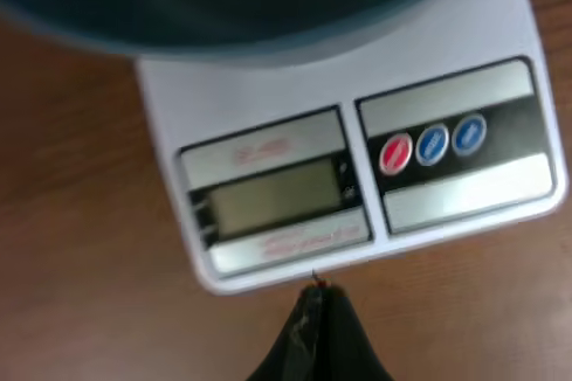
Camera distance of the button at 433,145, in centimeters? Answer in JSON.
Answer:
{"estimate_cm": 14.7}
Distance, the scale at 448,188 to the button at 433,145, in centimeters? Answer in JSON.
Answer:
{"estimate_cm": 1.8}
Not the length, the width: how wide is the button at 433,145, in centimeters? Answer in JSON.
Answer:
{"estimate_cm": 1.2}
